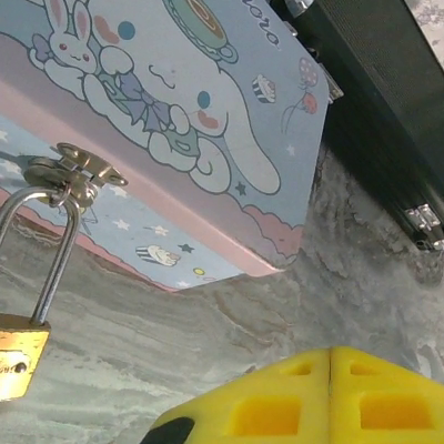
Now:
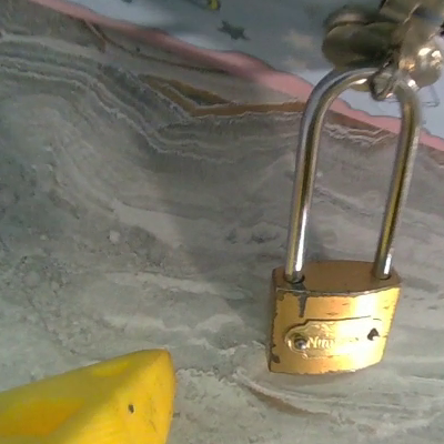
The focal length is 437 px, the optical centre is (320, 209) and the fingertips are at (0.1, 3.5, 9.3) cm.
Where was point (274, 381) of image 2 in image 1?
out of view
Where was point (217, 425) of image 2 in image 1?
out of view
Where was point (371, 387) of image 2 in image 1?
[10, 429]
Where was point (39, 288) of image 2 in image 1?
out of view
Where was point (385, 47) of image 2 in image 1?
[63, 181]
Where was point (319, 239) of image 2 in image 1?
out of view
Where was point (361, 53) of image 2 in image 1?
[48, 182]
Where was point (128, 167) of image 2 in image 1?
out of view
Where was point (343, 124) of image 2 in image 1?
[32, 228]
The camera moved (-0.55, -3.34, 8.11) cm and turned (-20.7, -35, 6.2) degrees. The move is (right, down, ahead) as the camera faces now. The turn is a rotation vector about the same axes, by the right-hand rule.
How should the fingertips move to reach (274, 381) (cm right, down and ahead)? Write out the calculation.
Match in image 1: out of view, so can't triangulate
Depth by eye ≈ 11.3 cm
Right of the camera = (x - centre x) · depth / focal length = (274 - 320) · 11.3 / 437 = -1.2 cm
Down from the camera = (y - centre y) · depth / focal length = (381 - 209) · 11.3 / 437 = 4.4 cm
Offset = (right, down, depth) - fingertips = (-1.2, 4.4, 11.3) - (0.1, 3.5, 9.3) = (-1.3, 0.9, 2.0) cm
If I closed now, would that point be between the fingertips? maybe
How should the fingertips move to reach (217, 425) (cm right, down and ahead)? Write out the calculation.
Match in image 1: out of view, so can't triangulate
Depth by eye ≈ 10.8 cm
Right of the camera = (x - centre x) · depth / focal length = (217 - 320) · 10.8 / 437 = -2.5 cm
Down from the camera = (y - centre y) · depth / focal length = (425 - 209) · 10.8 / 437 = 5.3 cm
Offset = (right, down, depth) - fingertips = (-2.5, 5.3, 10.8) - (0.1, 3.5, 9.3) = (-2.6, 1.8, 1.5) cm
If I closed now, would that point be between the fingertips? no
